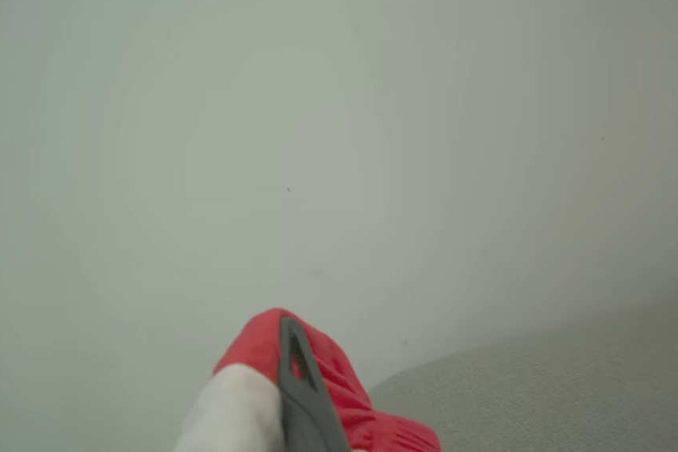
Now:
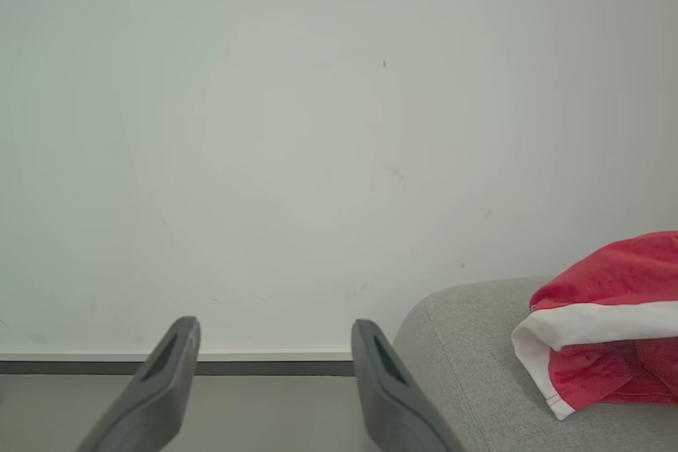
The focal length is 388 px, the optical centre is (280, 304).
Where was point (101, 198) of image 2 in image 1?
[49, 349]
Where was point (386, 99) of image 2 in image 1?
[293, 215]
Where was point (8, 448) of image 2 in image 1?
out of view
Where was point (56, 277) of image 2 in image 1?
[14, 433]
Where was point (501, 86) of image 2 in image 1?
[388, 186]
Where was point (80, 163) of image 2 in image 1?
[24, 321]
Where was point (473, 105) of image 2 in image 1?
[370, 205]
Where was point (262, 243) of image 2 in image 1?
[212, 360]
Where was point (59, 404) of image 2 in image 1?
out of view
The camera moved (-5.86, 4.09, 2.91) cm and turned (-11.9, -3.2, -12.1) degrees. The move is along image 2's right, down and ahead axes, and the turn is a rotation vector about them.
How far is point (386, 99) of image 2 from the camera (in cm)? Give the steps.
In image 1: (293, 215)
Lens distortion: small
Without the rotation = (293, 215) rotated by (11.9, 3.2, 12.1) degrees = (345, 132)
Shift in x = 345 - 386 = -41 px
Pixels from centre = 345 - 280 = 65 px
Depth = (focal length * move right - pixels from centre * move ahead) / shift = (388 * (-5.86) - 65 * 2.91) / (-41) = (-2273.68 - 189.15) / (-41) = -2462.83 / (-41) = 60.1 cm
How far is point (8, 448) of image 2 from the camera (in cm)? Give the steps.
In image 1: out of view, so can't triangulate
Depth: about 76.2 cm
